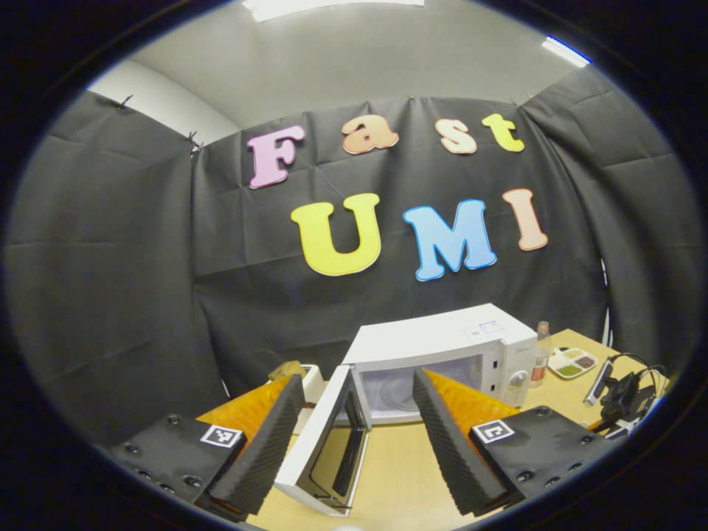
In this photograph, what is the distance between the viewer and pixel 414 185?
912mm

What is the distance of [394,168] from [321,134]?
0.425 metres

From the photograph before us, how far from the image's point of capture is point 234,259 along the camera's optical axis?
867mm

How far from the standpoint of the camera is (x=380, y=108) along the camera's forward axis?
0.982m

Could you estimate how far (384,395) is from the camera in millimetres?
582

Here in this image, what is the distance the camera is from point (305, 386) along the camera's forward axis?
531mm

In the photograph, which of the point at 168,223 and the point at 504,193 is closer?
the point at 168,223

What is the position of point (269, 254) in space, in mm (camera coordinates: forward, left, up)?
(879, 330, 51)

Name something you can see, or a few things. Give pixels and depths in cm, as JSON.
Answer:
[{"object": "open door", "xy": [324, 442], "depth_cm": 24.2}]

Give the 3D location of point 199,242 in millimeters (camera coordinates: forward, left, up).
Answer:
(851, 661, 115)

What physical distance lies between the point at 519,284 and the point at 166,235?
57.93 inches

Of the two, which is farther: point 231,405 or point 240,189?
point 240,189

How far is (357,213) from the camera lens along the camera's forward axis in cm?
90.3

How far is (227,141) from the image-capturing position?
3.226 ft

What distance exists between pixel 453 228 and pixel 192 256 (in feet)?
3.586

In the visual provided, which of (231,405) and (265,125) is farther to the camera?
(265,125)

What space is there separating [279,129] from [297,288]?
0.946m

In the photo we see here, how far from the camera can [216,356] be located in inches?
32.69
